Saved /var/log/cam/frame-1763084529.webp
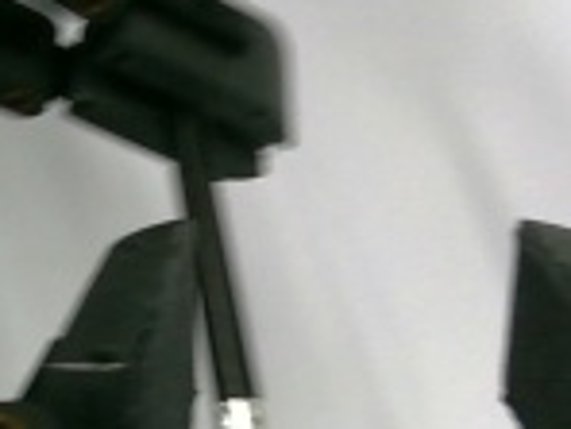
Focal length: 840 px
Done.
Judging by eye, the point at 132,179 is 25 cm from the camera.
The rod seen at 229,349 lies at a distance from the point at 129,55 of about 5 cm.
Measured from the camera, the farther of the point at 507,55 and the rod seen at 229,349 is the point at 507,55.
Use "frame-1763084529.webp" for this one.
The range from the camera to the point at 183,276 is 10 cm.
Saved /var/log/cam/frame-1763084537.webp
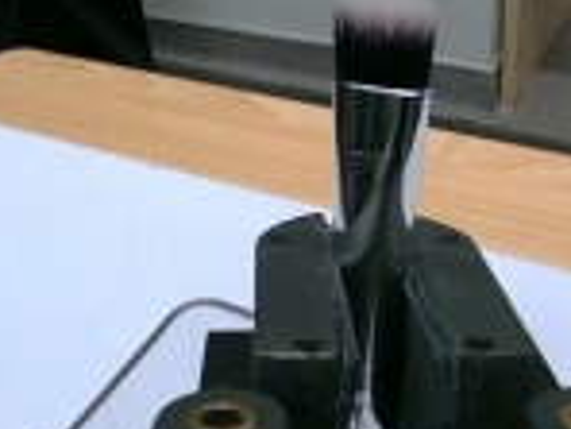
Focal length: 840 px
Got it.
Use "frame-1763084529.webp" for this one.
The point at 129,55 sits 14 cm from the camera.
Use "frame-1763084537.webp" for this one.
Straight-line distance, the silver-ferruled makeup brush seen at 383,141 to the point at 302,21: 150 cm.
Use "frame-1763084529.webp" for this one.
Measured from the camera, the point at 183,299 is 9 cm away.
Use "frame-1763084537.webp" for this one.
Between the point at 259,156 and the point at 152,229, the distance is 8 cm.
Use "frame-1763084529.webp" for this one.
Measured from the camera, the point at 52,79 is 16 cm away.
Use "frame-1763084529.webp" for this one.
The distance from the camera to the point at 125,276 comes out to 9 cm.
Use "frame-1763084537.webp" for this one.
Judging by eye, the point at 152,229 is 35 cm from the camera.
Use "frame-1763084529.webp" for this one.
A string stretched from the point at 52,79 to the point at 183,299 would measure 8 cm.
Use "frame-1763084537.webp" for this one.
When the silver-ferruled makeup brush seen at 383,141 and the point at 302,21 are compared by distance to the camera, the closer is the silver-ferruled makeup brush seen at 383,141.
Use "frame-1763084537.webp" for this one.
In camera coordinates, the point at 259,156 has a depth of 41 cm.
